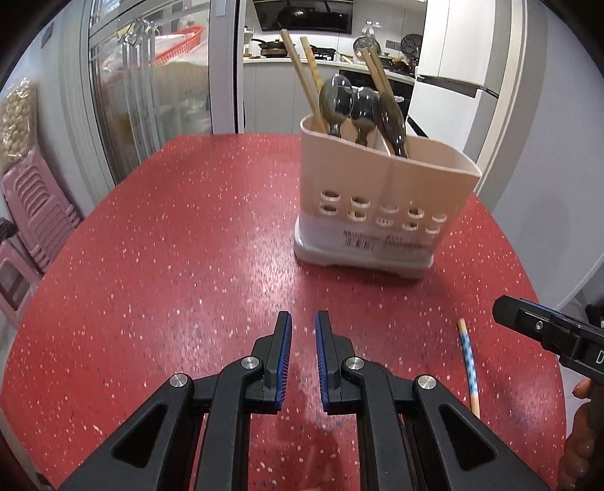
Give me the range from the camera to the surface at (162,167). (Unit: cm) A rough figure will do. 39
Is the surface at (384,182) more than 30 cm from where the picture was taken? no
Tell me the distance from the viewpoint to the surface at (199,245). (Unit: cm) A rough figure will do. 25
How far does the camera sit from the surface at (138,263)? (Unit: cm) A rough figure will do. 22
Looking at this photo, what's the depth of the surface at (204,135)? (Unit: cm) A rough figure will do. 52
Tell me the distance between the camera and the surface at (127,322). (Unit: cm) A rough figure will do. 17
